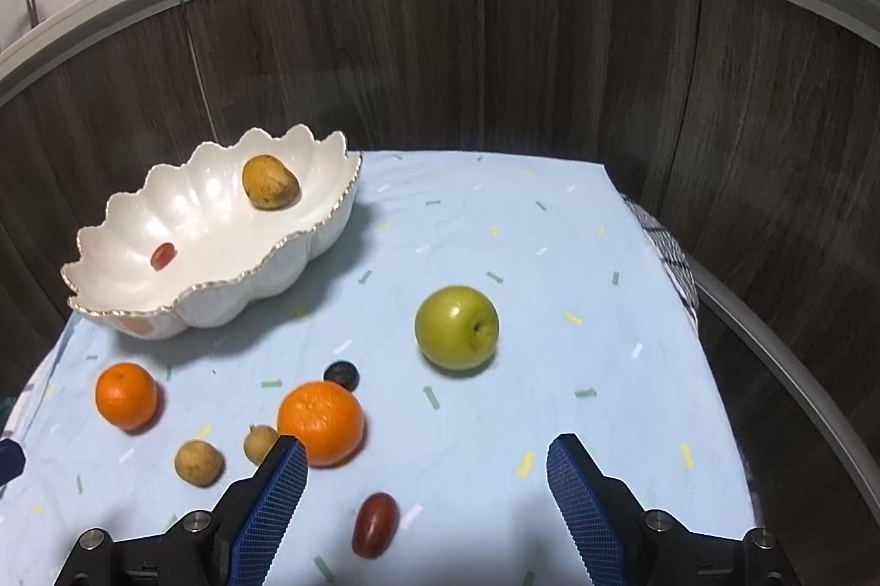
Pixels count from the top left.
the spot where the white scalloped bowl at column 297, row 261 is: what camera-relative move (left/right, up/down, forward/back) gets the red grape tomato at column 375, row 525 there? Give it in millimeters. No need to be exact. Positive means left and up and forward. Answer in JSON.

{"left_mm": 60, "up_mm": 133, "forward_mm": 81}

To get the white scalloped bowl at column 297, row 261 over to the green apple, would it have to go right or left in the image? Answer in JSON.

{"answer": "right"}

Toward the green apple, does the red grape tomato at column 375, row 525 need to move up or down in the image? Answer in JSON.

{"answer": "up"}

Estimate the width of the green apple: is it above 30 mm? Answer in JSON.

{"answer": true}

